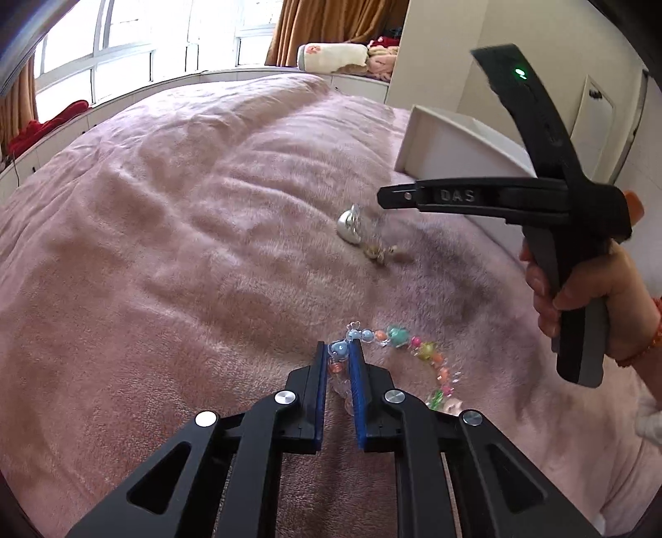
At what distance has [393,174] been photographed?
29.2 cm

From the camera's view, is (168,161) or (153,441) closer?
(153,441)

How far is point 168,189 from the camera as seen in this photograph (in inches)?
6.86

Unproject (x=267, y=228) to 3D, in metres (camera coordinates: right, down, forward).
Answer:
(-0.046, -0.040, 0.171)

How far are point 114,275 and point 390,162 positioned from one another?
13.32 inches

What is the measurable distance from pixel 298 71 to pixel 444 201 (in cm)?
180.2

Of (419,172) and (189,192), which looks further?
(419,172)

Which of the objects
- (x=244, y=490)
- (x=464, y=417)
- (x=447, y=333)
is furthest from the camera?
(x=447, y=333)

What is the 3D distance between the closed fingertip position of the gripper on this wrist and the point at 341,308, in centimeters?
3.1

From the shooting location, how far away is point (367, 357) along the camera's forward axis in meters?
0.14

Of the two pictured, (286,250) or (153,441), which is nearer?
(153,441)

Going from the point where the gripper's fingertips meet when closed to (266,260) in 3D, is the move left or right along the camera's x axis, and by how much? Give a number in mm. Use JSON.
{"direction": "left", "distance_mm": 42}

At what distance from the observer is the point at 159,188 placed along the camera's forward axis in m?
0.17

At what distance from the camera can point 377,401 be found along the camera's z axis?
0.08 m

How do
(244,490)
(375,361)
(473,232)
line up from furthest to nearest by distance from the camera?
(473,232) → (375,361) → (244,490)

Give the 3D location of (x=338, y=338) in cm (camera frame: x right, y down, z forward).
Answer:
(0.3, 2.9, 13.9)

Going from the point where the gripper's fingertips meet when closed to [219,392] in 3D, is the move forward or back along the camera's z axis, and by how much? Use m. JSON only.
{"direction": "back", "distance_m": 0.031}

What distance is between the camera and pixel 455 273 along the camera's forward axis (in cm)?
19.8

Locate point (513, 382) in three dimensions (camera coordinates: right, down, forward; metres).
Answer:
(0.136, 0.073, 0.147)

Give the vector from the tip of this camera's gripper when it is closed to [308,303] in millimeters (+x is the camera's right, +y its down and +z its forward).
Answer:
(-14, -24, 15)

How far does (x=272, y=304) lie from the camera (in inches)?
5.38

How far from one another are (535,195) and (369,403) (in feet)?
0.36

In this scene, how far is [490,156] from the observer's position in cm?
20.4

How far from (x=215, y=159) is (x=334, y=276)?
19.2 cm

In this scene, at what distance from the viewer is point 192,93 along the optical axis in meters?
0.56

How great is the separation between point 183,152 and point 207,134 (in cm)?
5.0

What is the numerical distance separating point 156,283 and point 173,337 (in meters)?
0.04
